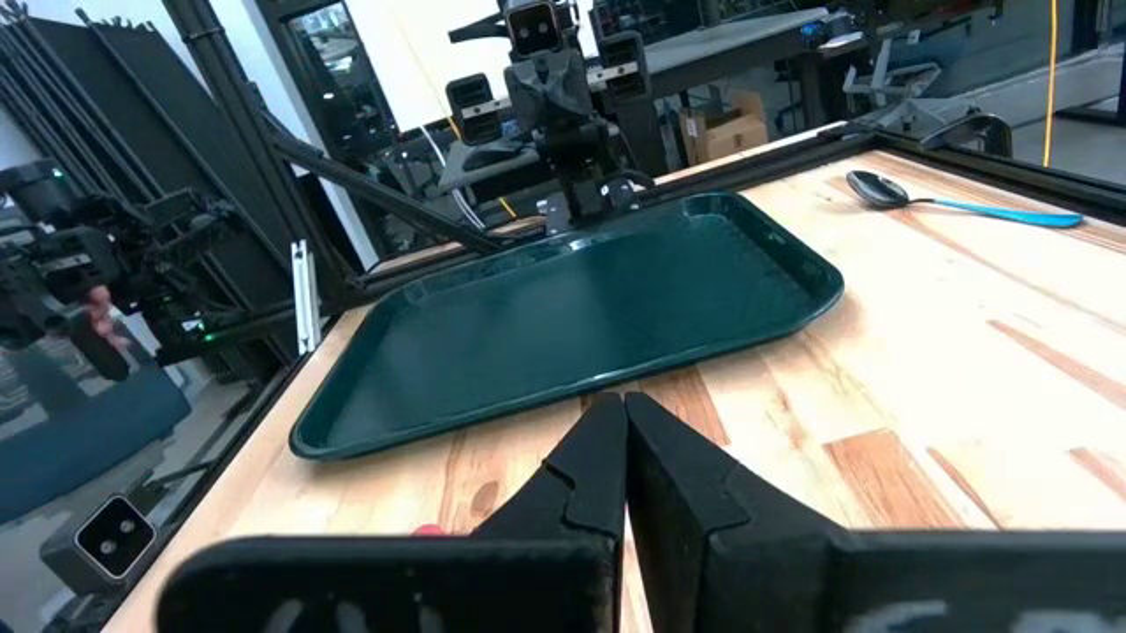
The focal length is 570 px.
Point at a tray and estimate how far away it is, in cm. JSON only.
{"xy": [592, 308], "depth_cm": 54.5}
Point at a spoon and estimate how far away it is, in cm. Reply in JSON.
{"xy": [873, 187], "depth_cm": 57.1}
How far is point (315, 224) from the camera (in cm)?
72.9
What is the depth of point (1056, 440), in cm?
27.0
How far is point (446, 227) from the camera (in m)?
0.732
